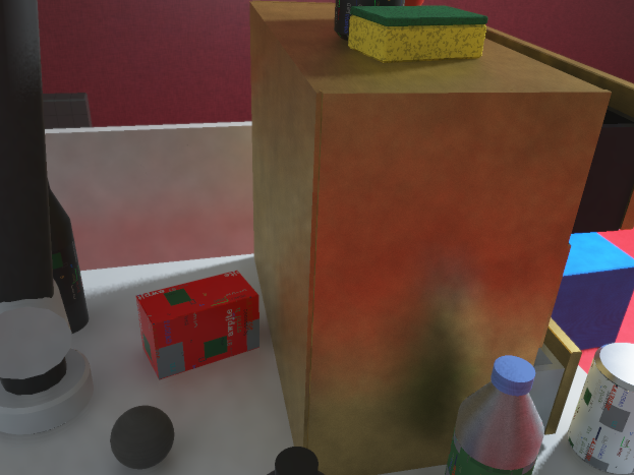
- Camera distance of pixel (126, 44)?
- Around 2700 mm.
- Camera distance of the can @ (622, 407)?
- Around 523 mm.
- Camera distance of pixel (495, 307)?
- Around 482 mm.
